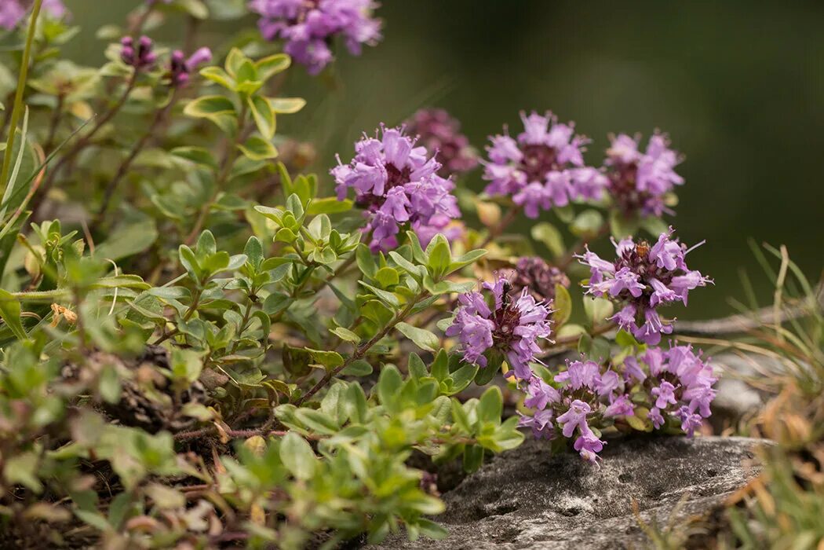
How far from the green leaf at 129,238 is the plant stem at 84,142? A string stretched from the plant stem at 84,142 to the green leaf at 129,238 would measure 22 mm.
